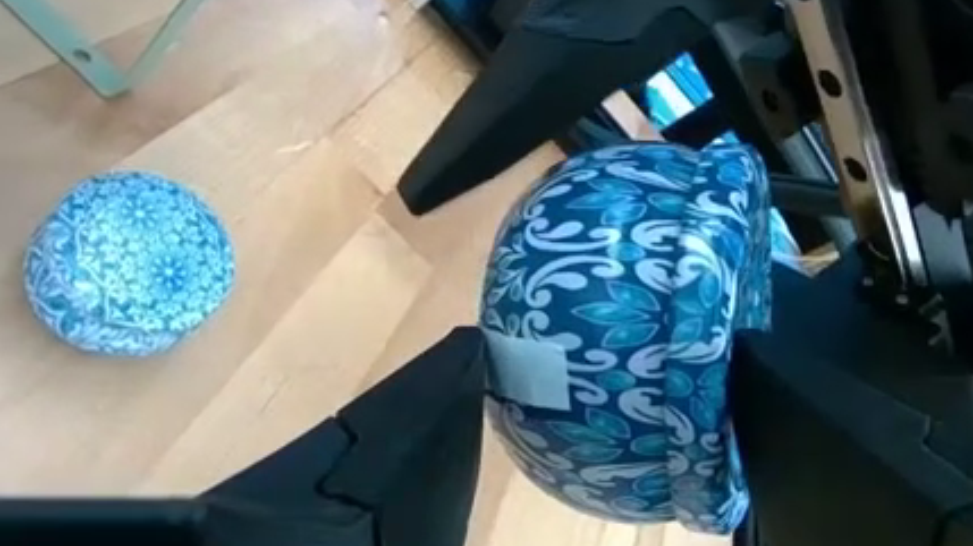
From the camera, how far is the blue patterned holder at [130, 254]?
Estimated at 24.4 centimetres.
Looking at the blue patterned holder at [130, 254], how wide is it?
Around 6.3 centimetres, I'd say.
